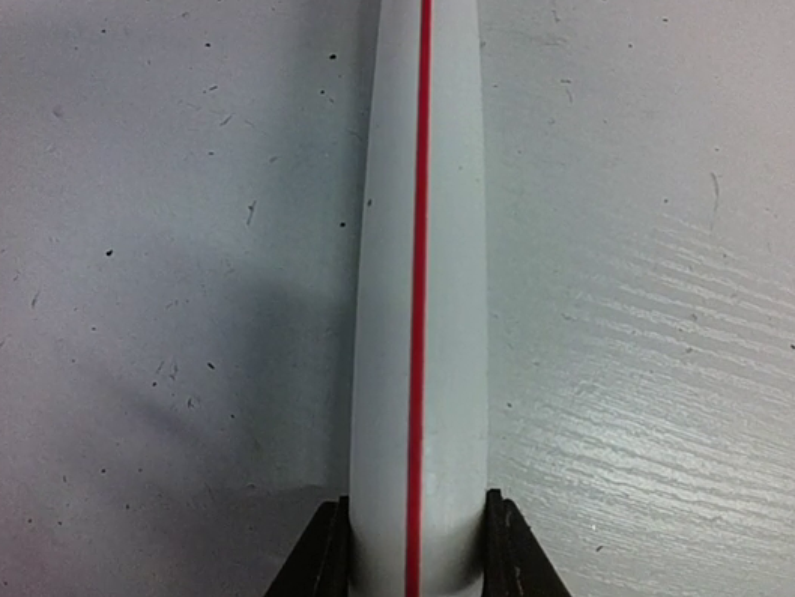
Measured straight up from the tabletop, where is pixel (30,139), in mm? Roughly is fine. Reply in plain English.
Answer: It's 0mm up.
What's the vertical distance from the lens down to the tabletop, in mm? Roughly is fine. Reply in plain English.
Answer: It's 108mm up.
